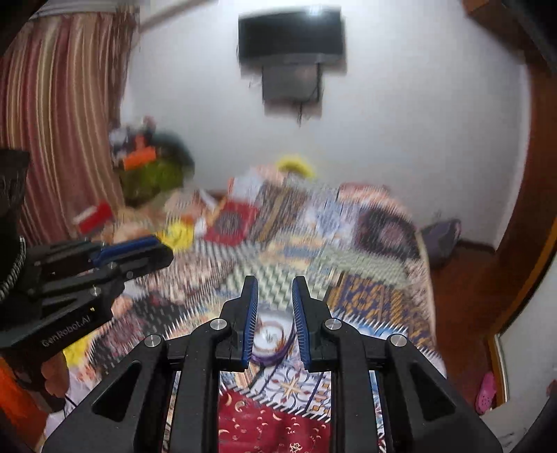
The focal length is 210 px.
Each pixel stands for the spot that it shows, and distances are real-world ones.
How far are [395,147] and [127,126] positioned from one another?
224.9 centimetres

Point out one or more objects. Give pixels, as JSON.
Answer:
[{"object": "wall-mounted TV", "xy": [291, 37]}]

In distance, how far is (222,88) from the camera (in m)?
1.397

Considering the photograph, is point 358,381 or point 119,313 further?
point 119,313

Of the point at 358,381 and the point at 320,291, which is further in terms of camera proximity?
the point at 320,291

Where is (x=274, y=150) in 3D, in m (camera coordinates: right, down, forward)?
(0.023, -0.610, 1.565)

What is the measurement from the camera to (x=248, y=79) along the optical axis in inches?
51.81

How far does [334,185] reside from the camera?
3.151ft

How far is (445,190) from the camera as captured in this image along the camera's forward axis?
1.258m

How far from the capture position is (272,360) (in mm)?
275

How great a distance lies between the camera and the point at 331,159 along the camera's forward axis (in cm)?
146.9

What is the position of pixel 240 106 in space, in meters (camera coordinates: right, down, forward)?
(-0.238, -0.950, 1.446)

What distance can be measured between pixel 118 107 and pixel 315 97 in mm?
1967

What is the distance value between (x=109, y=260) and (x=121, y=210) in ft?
4.058

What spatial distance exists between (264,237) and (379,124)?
1185mm

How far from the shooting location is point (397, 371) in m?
0.049

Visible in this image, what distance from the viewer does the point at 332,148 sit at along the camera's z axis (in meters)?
1.425

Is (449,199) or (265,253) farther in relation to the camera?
(449,199)
